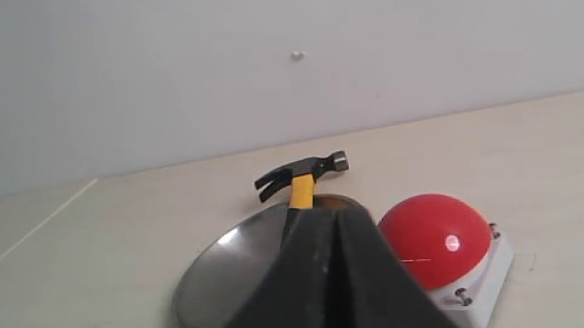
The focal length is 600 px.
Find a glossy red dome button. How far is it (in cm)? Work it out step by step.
Location: (439, 236)
Opposite edges: (410, 199), (468, 272)
Size in the image = √((468 − 410)² + (272 − 199)²) = 93 px
Real size ≈ 6.5 cm
Depth = focal length × real size ÷ size in the image = 600 × 6.5 ÷ 93 = 41.9 cm
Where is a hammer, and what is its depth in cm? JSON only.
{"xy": [301, 174], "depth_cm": 66.5}
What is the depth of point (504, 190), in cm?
53.4
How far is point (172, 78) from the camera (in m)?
0.867
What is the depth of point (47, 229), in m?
0.939
